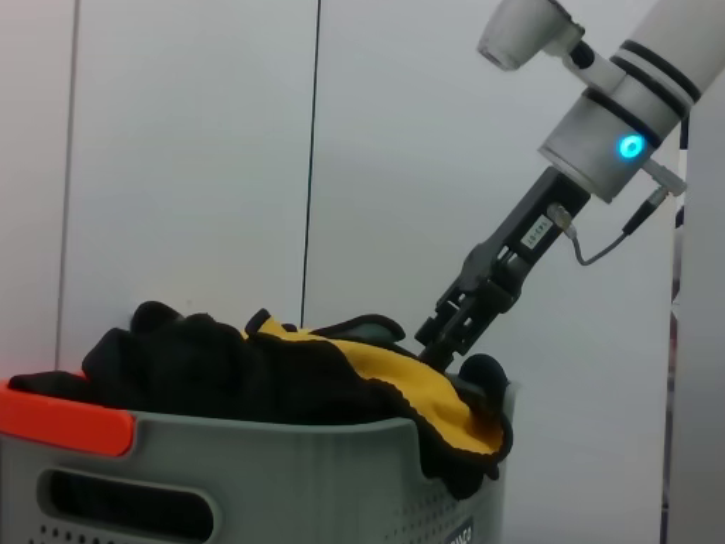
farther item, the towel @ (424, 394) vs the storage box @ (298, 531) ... towel
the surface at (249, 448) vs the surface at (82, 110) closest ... surface at (249, 448)
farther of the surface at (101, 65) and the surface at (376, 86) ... surface at (376, 86)
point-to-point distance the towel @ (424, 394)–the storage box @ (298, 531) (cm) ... 12.9
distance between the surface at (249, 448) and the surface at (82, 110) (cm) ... 29.8
